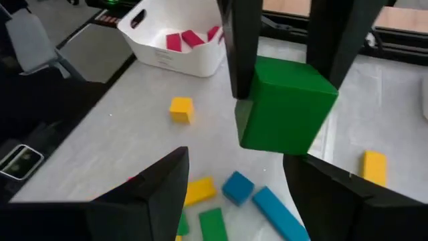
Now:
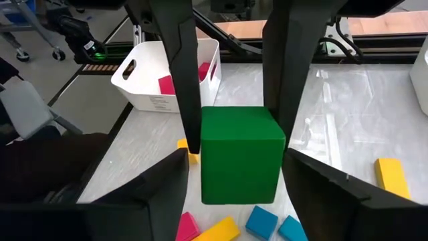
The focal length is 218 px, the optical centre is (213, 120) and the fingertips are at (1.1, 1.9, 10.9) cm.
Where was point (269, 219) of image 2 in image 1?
[246, 185]
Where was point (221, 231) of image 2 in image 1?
[198, 188]
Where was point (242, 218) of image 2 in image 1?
[222, 181]
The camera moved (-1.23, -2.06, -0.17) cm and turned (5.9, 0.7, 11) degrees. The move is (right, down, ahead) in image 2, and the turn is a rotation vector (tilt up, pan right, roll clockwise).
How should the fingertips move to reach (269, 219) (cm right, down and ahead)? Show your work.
Same point in image 1: (246, 185)
Lens distortion: small
Without the rotation = (246, 185) rotated by (-5.9, -0.7, -11) degrees = (259, 202)
Disparity in y = 202 - 219 = -17 px
Pixels from centre = 202 - 120 = 82 px
Depth = (focal length * move down - pixels from centre * move ahead) / disparity = (218 * (-2.06) - 82 * (-0.17)) / (-17) = (-449.08 - (-13.94)) / (-17) = -435.14 / (-17) = 25.6 cm
Right of the camera = (x - centre x) * depth / focal length = (269 - 213) * 25.6 / 218 = 6.6 cm
Down from the camera = (y - centre y) * depth / focal length = (219 - 120) * 25.6 / 218 = 11.6 cm
Offset = (right, down, depth) - fingertips = (6.6, 11.6, 25.6) - (1.1, 1.9, 10.9) = (5.5, 9.7, 14.7) cm
Between the fingers? no
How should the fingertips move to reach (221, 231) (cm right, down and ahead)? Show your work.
Same point in image 1: (198, 188)
Lens distortion: small
Without the rotation = (198, 188) rotated by (-5.9, -0.7, -11) degrees = (211, 215)
Disparity in y = 215 - 231 = -16 px
Pixels from centre = 215 - 120 = 95 px
Depth = (focal length * move down - pixels from centre * move ahead) / disparity = (218 * (-2.06) - 95 * (-0.17)) / (-16) = (-449.08 - (-16.15)) / (-16) = -432.93 / (-16) = 27.1 cm
Right of the camera = (x - centre x) * depth / focal length = (221 - 213) * 27.1 / 218 = 1.0 cm
Down from the camera = (y - centre y) * depth / focal length = (231 - 120) * 27.1 / 218 = 13.8 cm
Offset = (right, down, depth) - fingertips = (1.0, 13.8, 27.1) - (1.1, 1.9, 10.9) = (-0.1, 11.9, 16.2) cm
Between the fingers? no
